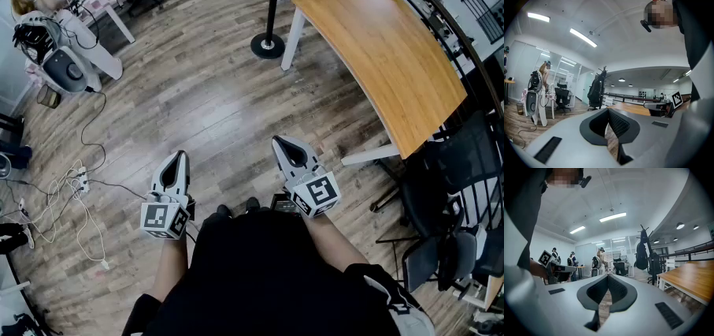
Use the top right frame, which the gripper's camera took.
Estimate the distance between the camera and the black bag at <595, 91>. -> 0.99 m
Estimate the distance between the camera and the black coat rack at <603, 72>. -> 1.13 m
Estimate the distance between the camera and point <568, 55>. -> 1.86 m
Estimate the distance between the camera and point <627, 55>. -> 2.24 m
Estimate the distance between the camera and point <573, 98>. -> 2.19 m
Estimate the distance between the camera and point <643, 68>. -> 1.73 m
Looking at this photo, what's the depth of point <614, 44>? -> 2.37 m
